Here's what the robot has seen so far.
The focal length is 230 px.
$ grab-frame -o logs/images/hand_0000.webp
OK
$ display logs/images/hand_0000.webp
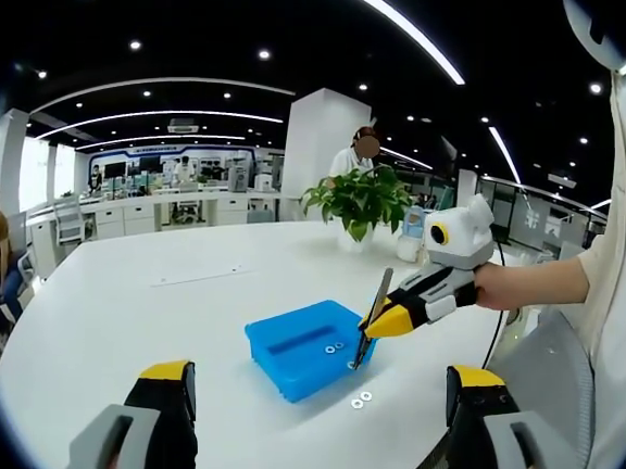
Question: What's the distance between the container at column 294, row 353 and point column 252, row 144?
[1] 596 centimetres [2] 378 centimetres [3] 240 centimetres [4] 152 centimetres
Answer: [1]

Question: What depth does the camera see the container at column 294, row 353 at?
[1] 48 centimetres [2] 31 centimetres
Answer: [2]

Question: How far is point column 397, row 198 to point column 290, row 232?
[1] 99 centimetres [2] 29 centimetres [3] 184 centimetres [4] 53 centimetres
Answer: [4]

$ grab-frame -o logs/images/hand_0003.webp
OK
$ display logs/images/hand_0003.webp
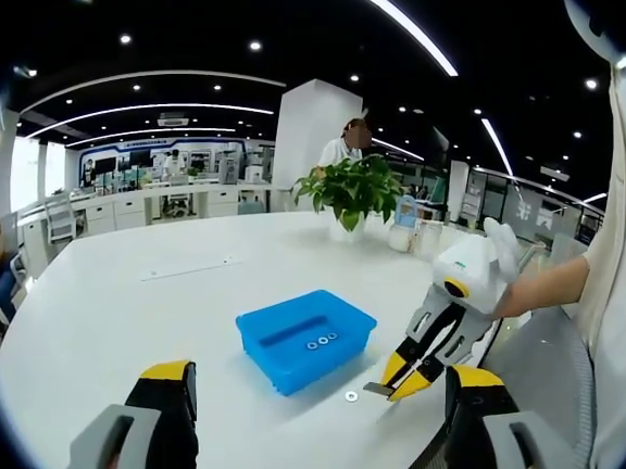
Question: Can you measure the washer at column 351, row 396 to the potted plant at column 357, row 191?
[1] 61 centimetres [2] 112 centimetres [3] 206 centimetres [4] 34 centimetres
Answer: [1]

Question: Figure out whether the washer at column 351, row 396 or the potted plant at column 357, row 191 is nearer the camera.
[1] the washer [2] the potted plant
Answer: [1]

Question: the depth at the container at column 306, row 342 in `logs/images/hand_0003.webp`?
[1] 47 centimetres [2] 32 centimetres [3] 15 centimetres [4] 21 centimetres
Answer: [2]

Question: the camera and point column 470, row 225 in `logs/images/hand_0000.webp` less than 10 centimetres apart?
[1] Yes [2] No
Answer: [2]

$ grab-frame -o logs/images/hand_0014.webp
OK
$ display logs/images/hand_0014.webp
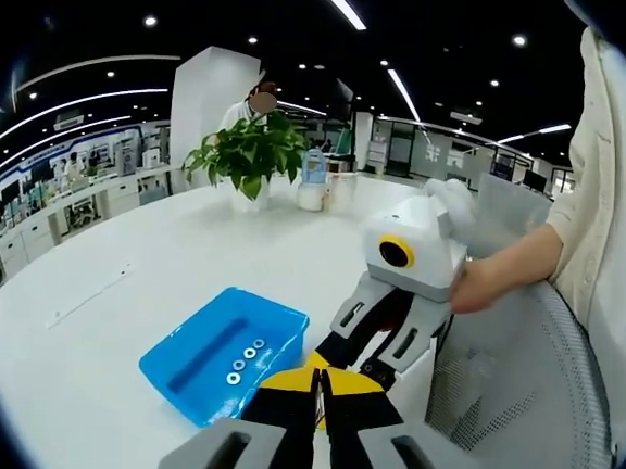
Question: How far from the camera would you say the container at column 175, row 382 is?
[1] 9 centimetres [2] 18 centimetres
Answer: [2]

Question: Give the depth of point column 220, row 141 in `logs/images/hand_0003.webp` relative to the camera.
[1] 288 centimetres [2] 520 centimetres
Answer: [2]

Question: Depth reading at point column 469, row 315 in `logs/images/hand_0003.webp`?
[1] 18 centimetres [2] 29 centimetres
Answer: [1]

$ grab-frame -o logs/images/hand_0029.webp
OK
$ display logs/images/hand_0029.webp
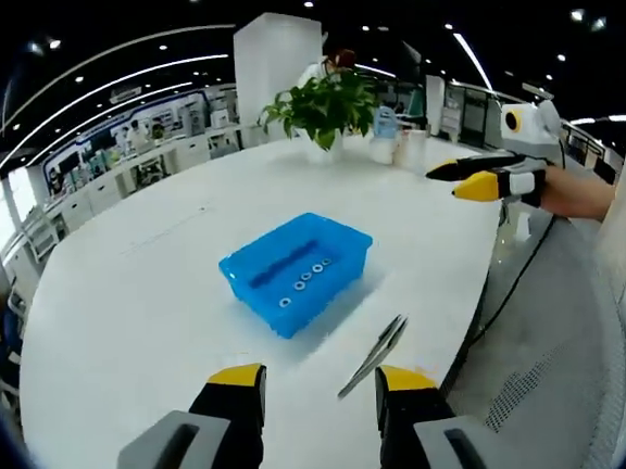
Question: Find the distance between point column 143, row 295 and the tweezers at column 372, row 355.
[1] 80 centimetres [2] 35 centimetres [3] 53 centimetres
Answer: [2]

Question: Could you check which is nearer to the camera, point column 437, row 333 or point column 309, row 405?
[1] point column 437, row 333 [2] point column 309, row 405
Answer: [2]

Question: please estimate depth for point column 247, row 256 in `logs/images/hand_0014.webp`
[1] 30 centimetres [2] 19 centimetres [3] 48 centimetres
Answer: [3]

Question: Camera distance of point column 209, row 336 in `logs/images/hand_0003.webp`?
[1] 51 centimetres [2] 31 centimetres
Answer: [2]

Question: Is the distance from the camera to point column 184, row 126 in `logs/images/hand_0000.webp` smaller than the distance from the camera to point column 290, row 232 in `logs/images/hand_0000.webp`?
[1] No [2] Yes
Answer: [1]

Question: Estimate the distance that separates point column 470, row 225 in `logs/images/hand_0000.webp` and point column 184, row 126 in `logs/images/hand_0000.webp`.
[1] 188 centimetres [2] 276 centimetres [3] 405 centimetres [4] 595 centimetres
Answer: [4]

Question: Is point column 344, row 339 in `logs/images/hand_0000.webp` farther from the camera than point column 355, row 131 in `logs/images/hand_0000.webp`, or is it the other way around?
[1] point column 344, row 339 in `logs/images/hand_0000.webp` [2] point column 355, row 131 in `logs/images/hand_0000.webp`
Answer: [2]

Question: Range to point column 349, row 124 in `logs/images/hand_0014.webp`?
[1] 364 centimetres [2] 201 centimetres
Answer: [2]

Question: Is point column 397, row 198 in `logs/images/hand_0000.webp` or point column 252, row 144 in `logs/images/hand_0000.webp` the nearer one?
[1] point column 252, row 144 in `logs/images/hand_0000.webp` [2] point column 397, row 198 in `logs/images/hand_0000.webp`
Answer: [2]

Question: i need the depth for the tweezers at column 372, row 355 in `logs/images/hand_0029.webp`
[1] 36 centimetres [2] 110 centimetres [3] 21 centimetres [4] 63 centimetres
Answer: [3]

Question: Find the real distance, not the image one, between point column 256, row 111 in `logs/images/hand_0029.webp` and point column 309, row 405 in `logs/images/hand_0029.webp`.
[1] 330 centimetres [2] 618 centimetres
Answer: [1]

